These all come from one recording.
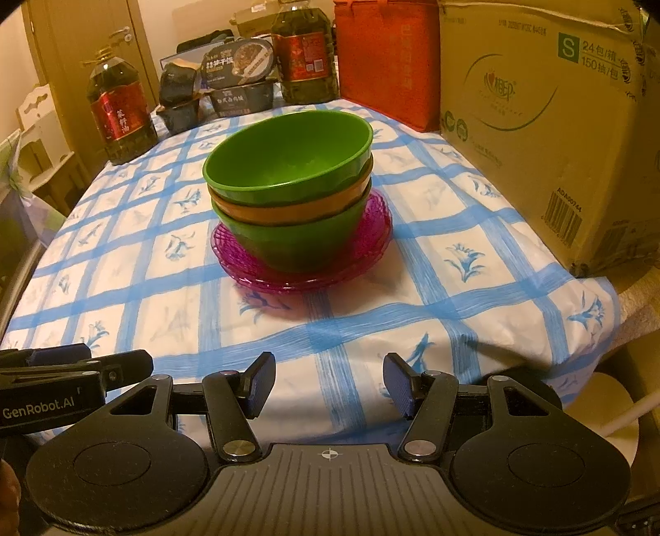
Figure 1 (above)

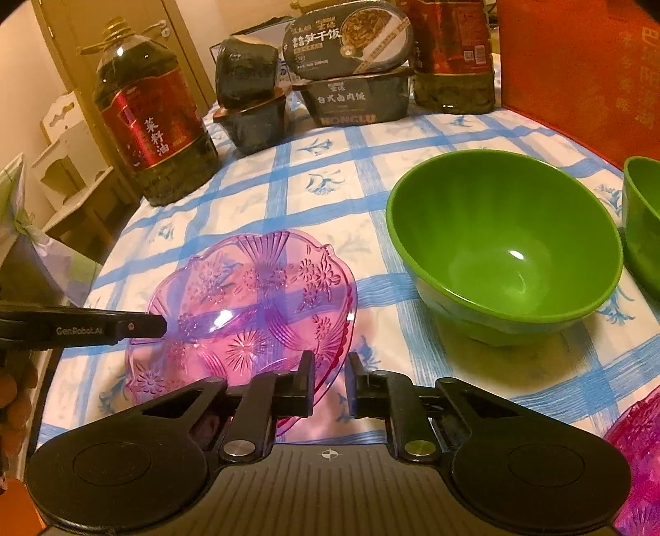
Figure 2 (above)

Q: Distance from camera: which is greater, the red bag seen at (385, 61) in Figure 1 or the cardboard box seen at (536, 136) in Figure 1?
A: red bag
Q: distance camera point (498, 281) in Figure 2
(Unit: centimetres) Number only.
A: 20.9
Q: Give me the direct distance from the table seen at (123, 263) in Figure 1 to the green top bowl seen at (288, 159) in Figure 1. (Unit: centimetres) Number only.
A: 28.3
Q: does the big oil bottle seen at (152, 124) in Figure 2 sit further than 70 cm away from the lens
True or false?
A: false
